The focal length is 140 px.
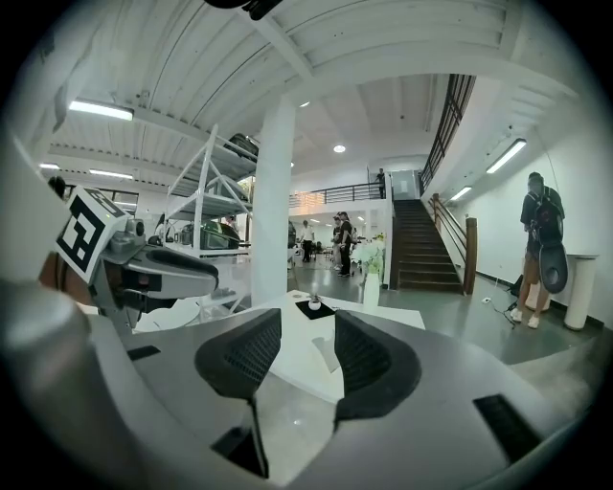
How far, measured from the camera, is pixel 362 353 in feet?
0.202

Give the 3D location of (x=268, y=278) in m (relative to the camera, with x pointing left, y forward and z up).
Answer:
(0.332, 1.156, -0.315)

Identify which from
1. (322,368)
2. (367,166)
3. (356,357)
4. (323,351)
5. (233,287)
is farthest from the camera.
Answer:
(367,166)

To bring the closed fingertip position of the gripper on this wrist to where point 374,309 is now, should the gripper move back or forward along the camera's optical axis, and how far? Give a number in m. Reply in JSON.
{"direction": "forward", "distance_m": 0.519}

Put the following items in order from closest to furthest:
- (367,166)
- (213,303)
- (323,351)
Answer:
(323,351) < (213,303) < (367,166)

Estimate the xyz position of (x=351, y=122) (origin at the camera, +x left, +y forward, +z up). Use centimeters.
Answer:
(-156.8, 429.1, 425.7)

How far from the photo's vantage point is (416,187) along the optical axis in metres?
5.003

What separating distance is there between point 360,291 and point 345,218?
1.972 meters

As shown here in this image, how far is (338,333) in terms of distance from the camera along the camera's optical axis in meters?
0.086

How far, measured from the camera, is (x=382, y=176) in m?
5.719

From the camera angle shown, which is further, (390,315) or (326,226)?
(326,226)

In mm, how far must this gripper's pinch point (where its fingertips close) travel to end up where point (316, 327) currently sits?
534

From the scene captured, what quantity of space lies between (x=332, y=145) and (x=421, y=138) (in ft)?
12.297

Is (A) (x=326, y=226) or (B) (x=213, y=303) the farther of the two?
(A) (x=326, y=226)

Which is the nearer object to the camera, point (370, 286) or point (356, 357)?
point (356, 357)

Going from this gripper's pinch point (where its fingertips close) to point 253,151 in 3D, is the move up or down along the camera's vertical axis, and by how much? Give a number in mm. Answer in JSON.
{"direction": "up", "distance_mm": 903}

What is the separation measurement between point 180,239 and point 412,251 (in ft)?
14.377

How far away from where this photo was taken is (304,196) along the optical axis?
24.155 ft

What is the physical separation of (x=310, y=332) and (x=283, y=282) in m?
0.795

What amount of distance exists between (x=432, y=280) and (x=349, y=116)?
5433mm

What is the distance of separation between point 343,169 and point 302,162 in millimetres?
2219

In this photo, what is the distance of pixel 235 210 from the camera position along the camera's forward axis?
4.740ft

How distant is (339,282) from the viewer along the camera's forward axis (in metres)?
2.963

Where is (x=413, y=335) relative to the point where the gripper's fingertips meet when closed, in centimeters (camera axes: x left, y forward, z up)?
(-5.6, -5.4, 0.8)

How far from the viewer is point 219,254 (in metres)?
1.007

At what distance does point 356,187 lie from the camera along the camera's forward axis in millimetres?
6311

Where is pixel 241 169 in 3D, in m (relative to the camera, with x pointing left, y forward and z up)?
(0.713, 1.376, 0.751)
